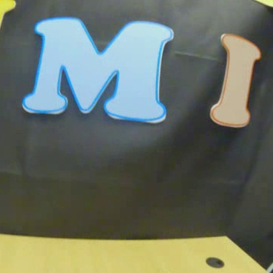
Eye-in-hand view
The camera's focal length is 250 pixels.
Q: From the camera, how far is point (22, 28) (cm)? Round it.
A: I'd say 49 cm.
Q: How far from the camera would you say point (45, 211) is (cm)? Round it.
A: The camera is 57 cm from point (45, 211).
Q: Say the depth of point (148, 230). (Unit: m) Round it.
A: 0.64 m or so.
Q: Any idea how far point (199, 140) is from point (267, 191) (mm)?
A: Best guess: 279 mm.
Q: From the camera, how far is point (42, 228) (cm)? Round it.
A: Its depth is about 57 cm.
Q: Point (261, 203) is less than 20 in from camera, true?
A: nope
